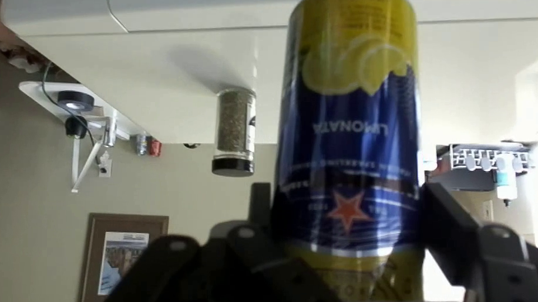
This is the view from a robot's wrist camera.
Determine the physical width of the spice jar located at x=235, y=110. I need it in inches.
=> Approx. 1.6 in
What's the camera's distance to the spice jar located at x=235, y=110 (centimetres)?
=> Approx. 44.5 cm
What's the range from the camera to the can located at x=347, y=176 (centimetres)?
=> Approx. 13.7 cm
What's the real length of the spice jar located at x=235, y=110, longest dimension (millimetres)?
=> Approx. 92 mm
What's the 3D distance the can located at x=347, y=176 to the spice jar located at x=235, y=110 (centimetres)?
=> Approx. 31.9 cm
